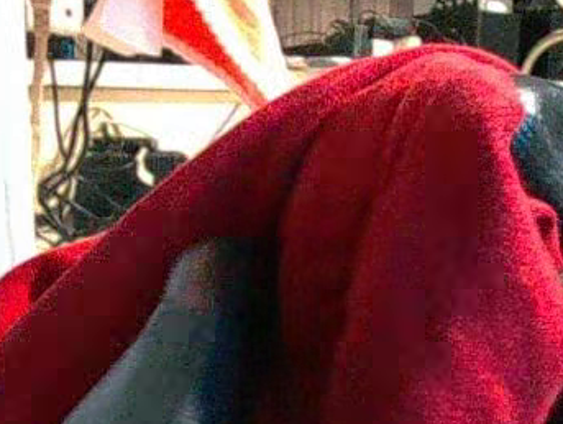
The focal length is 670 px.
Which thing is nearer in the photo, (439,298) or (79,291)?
(439,298)

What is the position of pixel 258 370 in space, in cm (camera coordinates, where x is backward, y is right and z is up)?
(-8.2, -0.3, -1.9)

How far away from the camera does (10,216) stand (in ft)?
0.950

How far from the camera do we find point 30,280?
14.1 cm

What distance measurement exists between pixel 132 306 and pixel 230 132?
1.16 inches

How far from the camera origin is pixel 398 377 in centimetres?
6.5

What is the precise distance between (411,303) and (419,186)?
1.2 centimetres

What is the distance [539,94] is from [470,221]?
0.145 ft

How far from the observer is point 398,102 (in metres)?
0.079

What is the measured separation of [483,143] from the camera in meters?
0.066

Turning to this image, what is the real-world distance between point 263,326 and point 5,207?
23.2 cm

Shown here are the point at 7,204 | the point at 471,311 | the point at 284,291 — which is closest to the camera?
the point at 471,311

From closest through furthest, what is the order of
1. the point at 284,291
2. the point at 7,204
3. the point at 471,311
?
1. the point at 471,311
2. the point at 284,291
3. the point at 7,204

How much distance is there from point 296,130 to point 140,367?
40mm

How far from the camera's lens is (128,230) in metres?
0.103

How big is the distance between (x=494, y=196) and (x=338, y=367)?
0.024 m

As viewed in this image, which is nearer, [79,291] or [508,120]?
[508,120]

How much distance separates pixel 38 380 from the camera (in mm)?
97

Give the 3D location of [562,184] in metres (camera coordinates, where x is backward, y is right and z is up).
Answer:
(-0.098, 0.042, 0.004)

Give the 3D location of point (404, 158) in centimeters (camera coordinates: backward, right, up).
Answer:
(-7.3, 1.4, 0.6)

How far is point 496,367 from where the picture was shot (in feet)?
0.204

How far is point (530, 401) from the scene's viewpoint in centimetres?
6.2

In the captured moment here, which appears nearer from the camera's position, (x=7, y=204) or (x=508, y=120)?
(x=508, y=120)
